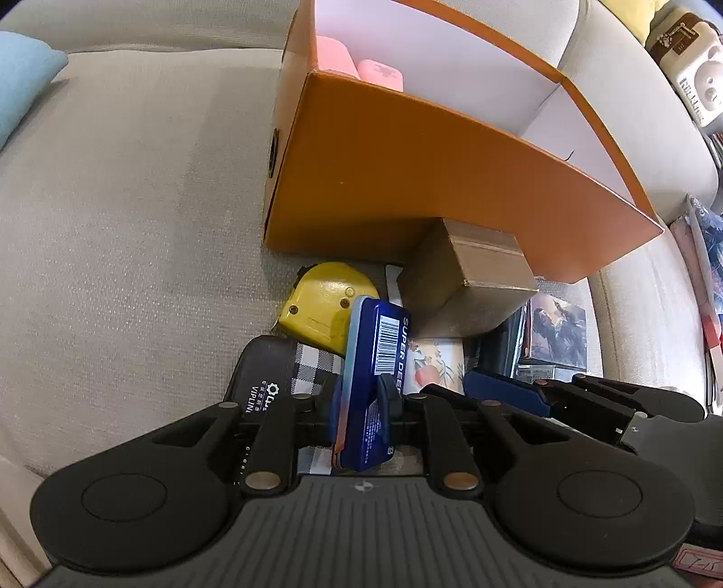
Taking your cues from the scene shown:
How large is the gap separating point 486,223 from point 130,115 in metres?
0.291

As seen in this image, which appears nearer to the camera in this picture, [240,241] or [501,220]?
[501,220]

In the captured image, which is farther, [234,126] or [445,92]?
[445,92]

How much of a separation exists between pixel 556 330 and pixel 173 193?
30.0 cm

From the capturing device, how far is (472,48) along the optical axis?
0.762ft

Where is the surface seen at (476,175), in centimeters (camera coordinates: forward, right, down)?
(13.8, 5.2, -5.9)

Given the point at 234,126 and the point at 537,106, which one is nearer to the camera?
the point at 234,126

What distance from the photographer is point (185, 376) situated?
0.557 feet

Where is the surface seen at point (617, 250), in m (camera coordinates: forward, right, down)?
(0.221, 0.216, -0.047)

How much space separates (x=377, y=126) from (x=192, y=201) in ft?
0.491

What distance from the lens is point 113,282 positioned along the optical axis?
6.62 inches

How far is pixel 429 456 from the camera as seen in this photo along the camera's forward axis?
69 millimetres

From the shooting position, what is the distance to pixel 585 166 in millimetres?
264

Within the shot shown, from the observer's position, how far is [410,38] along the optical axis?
0.226 meters

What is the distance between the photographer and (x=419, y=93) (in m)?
0.289

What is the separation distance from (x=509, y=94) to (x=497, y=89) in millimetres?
16

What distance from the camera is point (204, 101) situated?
0.754ft

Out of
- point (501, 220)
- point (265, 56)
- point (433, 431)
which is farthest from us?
point (265, 56)

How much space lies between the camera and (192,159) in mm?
210

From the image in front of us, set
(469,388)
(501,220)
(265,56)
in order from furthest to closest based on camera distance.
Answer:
(265,56) → (469,388) → (501,220)

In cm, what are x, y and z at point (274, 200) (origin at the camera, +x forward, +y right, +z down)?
(14.7, -3.9, -4.9)

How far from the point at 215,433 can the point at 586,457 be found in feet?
0.293

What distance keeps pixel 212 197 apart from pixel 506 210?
185mm
